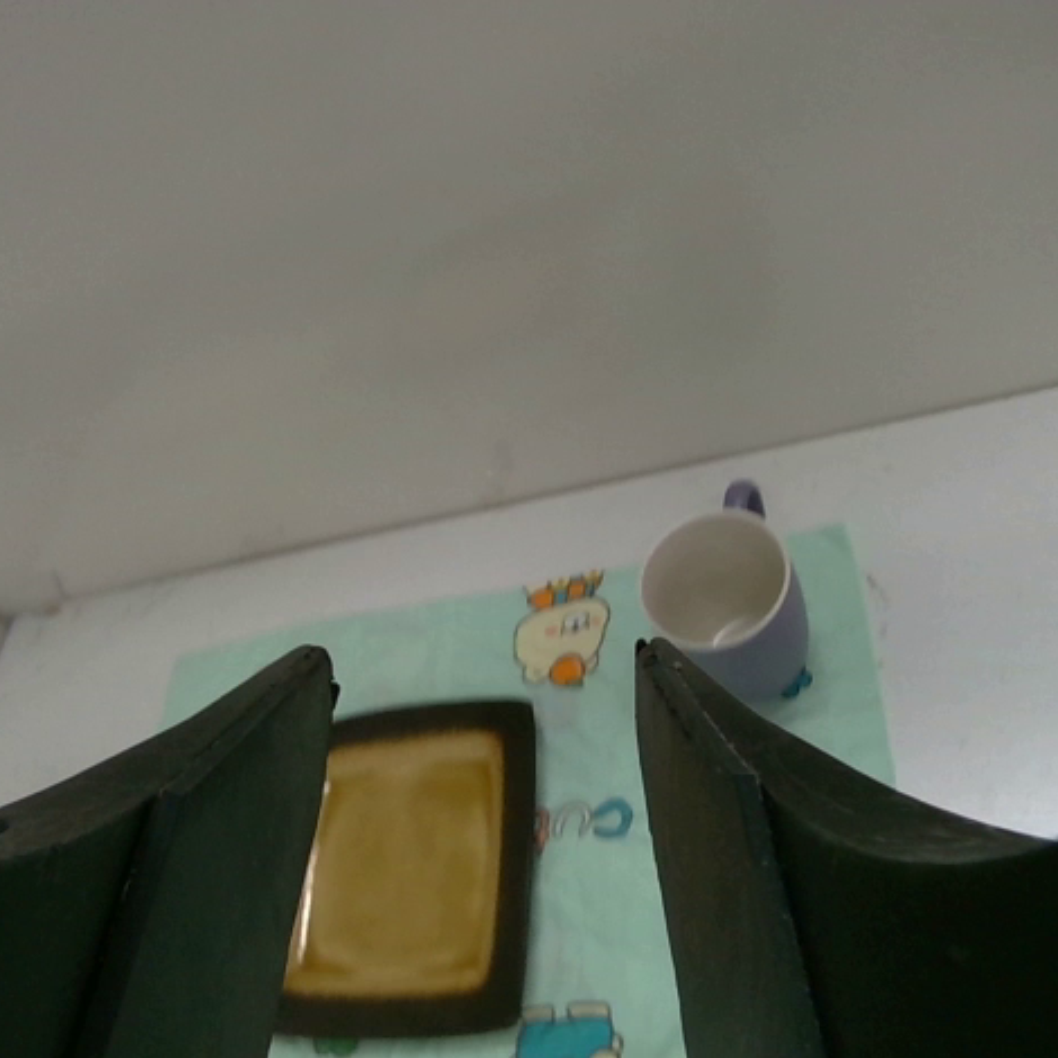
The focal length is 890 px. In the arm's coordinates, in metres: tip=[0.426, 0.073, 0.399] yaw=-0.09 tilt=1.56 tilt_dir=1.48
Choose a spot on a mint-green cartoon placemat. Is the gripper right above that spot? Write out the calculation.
Mint-green cartoon placemat: pixel (602, 1000)
Where the gripper would land: (860, 1042)
Offset right in the picture ~ -0.125 m
Offset up in the picture ~ 0.031 m
Picture right, in the arm's axes = (cos(yaw), sin(yaw)) = (cos(-0.09), sin(-0.09)) = (0.996, -0.090)
Picture up, in the arm's axes = (-sin(yaw), cos(yaw)) = (0.090, 0.996)
Move = offset right * picture right + offset up * picture up = -0.125 * (0.996, -0.090) + 0.031 * (0.090, 0.996) = (-0.122, 0.042) m
Target = tip + move = (0.426, 0.073) + (-0.122, 0.042) = (0.304, 0.115) m
Distance to move = sqrt((-0.122)**2 + 0.042**2) = 0.129 m
Lined up (within 0.02 m)? 0.129 >= 0.02, so no
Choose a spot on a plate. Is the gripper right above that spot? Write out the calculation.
Plate: pixel (410, 928)
Where the gripper would land: (860, 1042)
Offset right in the picture ~ -0.242 m
Offset up in the picture ~ 0.082 m
Picture right, in the arm's axes = (cos(yaw), sin(yaw)) = (cos(-0.09), sin(-0.09)) = (0.996, -0.090)
Picture up, in the arm's axes = (-sin(yaw), cos(yaw)) = (0.090, 0.996)
Move = offset right * picture right + offset up * picture up = -0.242 * (0.996, -0.090) + 0.082 * (0.090, 0.996) = (-0.234, 0.103) m
Target = tip + move = (0.426, 0.073) + (-0.234, 0.103) = (0.192, 0.176) m
Distance to move = sqrt((-0.234)**2 + 0.103**2) = 0.256 m
Lined up (within 0.02 m)? 0.256 >= 0.02, so no
